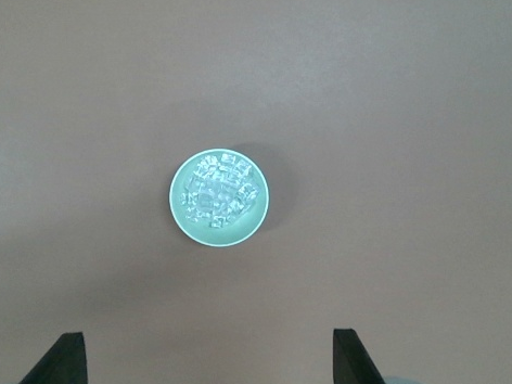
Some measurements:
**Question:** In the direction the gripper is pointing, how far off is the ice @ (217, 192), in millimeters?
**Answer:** 436

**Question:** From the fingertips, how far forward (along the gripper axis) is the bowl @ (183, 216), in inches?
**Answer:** 16.9

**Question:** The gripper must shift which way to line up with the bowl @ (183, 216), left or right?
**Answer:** left

